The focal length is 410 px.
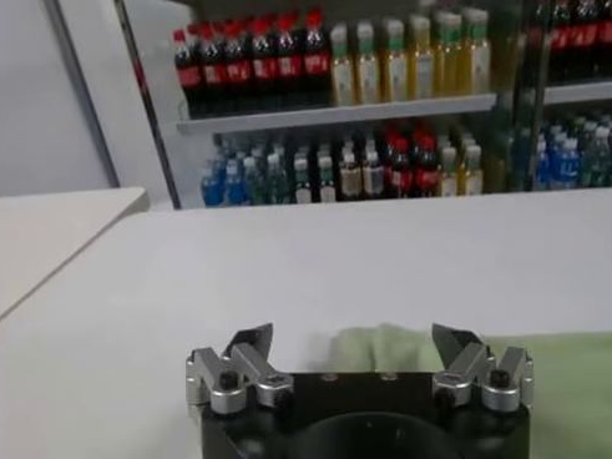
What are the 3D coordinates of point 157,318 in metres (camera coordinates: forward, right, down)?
(0.277, -0.099, 0.059)

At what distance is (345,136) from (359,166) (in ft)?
0.712

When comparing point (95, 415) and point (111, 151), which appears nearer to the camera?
point (95, 415)

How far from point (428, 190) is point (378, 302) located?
1.036 metres

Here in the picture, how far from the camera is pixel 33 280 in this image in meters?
0.345

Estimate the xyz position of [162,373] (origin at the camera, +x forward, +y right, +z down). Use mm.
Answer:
(231, -80, 80)

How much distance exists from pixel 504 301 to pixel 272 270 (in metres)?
0.162

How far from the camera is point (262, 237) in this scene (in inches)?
14.21

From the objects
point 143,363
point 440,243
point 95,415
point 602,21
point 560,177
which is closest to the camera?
point 95,415

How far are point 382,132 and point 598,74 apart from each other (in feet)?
1.987

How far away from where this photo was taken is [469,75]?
1.085 m

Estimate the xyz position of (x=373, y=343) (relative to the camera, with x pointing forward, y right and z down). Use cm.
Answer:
(23.1, 3.8, 6.5)

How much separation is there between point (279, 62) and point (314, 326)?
1019 millimetres

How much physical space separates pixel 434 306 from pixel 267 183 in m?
1.052

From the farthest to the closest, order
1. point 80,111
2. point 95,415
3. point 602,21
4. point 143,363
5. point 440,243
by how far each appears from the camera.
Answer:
1. point 80,111
2. point 602,21
3. point 440,243
4. point 143,363
5. point 95,415

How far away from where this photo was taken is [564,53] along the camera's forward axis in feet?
3.408

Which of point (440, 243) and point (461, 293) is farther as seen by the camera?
point (440, 243)

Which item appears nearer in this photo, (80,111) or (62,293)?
(62,293)

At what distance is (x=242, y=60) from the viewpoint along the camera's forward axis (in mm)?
1138

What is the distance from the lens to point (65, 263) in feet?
1.205

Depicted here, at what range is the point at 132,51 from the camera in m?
1.055

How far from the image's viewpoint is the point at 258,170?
1.252 metres

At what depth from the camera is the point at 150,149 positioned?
2.091 meters
